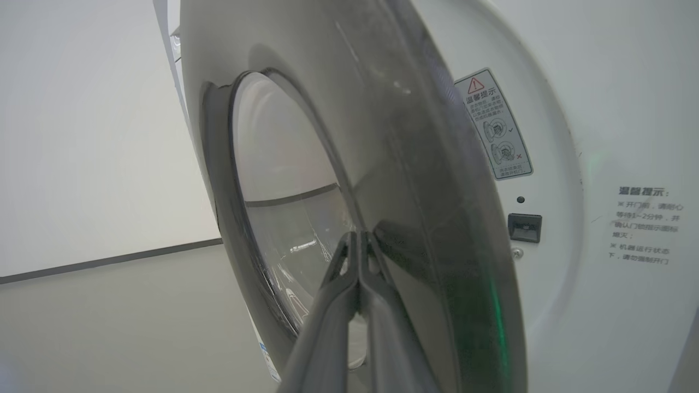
| depth at the spot at pixel (629, 93) | 0.122 m |
| nearer of the spot at pixel (169, 331) and the warning sticker at (493, 125) | the warning sticker at (493, 125) |
| the spot at pixel (63, 375) distance to camera | 0.678 m |
| spatial distance the spot at pixel (169, 331) to the spot at pixel (595, 181) | 1.093 m |
| the spot at pixel (572, 226) depth from viewpoint | 0.160 m |
| line length the spot at pixel (63, 375) to the warning sticker at (493, 125) | 1.134 m |
| point-to-point distance the spot at pixel (572, 226)–the spot at pixel (622, 16) | 0.110 m |
| 3D distance between the spot at pixel (570, 224) and the spot at pixel (629, 93) | 0.076 m |
